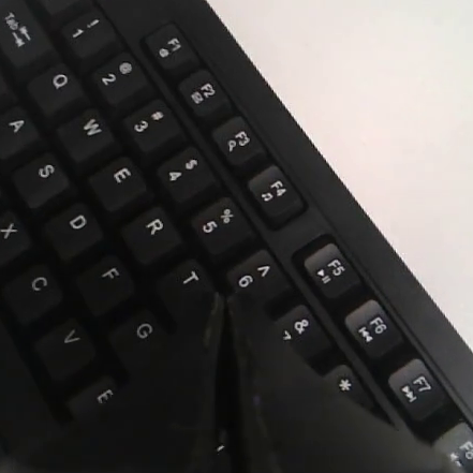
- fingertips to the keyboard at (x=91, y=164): 7.7 cm
